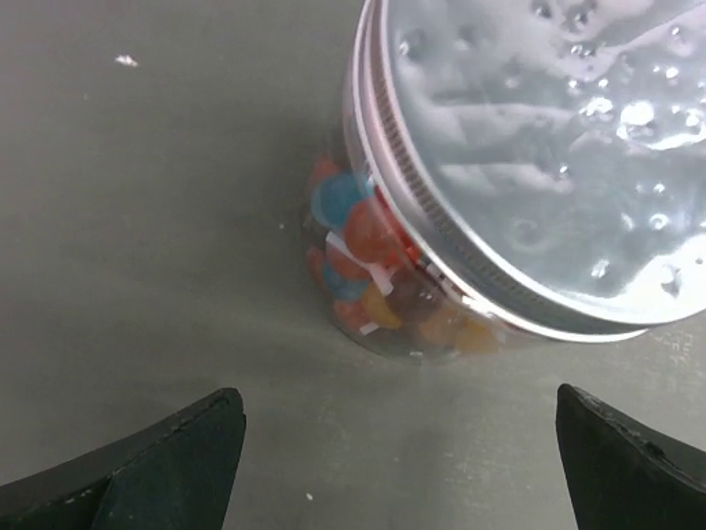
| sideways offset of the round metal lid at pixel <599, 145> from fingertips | 1.2 inches to the right. |
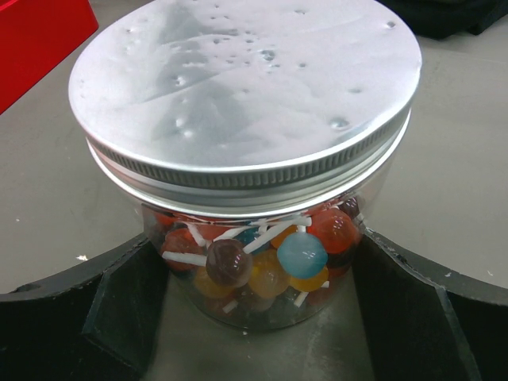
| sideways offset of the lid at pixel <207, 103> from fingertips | 0.4 inches to the left. |
